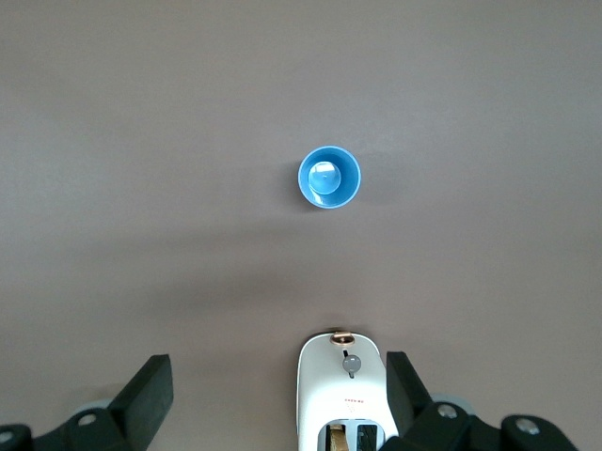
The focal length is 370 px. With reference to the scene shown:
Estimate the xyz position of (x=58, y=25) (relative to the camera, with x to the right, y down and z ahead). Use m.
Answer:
(-0.381, -0.313, 0.561)

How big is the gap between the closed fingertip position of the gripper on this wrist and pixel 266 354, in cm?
49.8

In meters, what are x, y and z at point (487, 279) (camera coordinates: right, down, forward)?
(0.312, 0.089, 0.614)

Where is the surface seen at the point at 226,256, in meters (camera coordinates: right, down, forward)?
(-0.129, 0.050, 0.609)

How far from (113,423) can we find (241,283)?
20.28 inches

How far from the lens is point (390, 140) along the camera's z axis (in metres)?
0.585

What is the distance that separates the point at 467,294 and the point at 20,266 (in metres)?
0.763

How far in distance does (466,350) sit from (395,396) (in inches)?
22.56

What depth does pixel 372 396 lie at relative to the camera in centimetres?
45.9

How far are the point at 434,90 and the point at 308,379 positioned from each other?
48.0cm

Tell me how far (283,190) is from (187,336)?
303mm

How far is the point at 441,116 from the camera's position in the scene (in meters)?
0.579

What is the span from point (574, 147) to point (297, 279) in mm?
499

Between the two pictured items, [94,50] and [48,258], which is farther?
[48,258]

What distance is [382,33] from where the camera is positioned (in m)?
0.562

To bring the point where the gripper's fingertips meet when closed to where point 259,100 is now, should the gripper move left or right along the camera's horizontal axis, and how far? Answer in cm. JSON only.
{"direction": "left", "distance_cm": 5.9}

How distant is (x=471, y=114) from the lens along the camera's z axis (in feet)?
1.897

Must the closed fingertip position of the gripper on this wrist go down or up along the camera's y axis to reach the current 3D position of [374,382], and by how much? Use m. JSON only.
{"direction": "down", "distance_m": 0.141}

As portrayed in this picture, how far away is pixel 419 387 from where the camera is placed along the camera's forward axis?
0.392ft

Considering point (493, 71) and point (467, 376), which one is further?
point (467, 376)

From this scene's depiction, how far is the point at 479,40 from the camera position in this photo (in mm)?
563

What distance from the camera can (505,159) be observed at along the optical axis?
1.926 feet

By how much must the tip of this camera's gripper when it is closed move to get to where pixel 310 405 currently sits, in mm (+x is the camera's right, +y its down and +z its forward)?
(21, 175, 313)

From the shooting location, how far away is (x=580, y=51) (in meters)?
0.565

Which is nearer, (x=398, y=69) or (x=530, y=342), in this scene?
(x=398, y=69)
